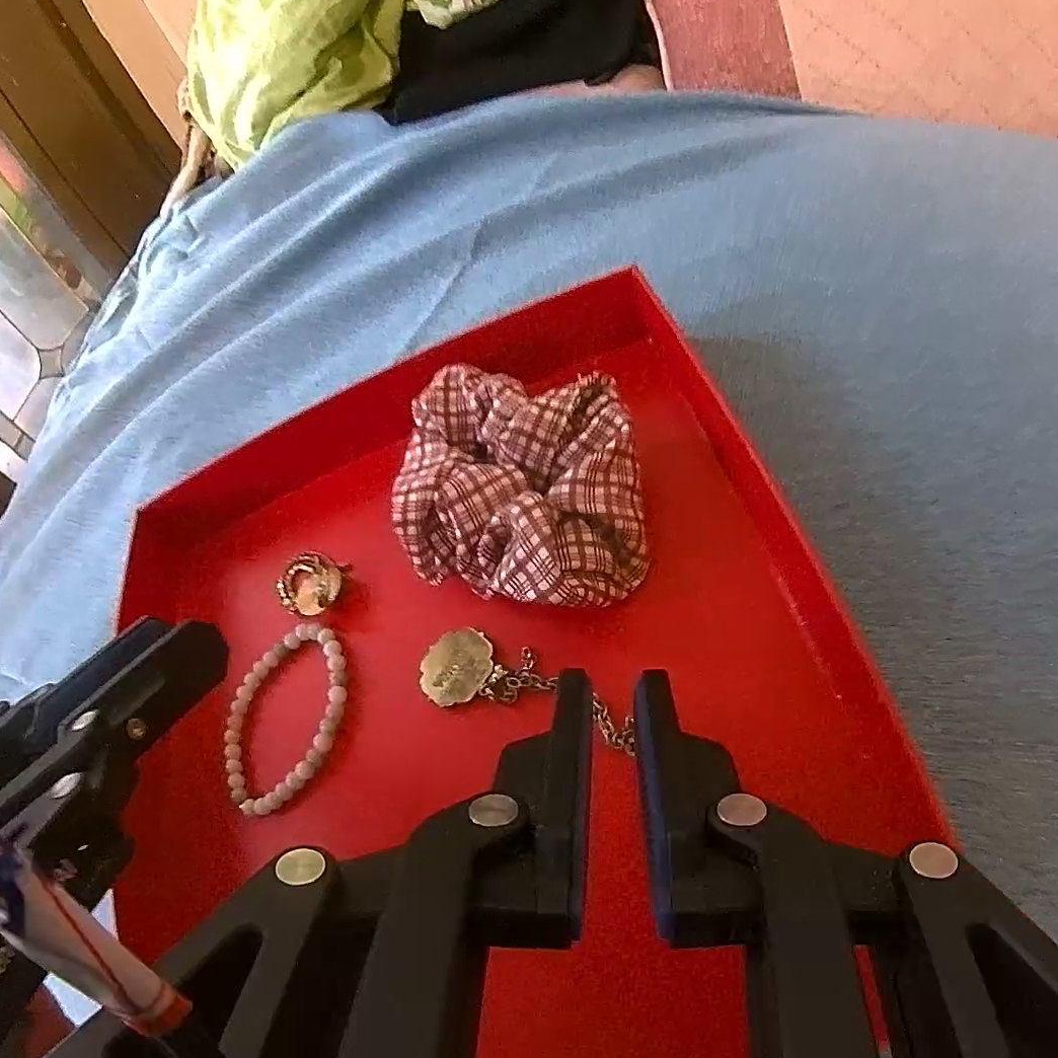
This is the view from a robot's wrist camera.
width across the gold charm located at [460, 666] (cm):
2.6
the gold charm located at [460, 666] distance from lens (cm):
18.0
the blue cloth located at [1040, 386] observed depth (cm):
18.1
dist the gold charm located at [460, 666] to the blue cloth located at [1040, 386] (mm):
221
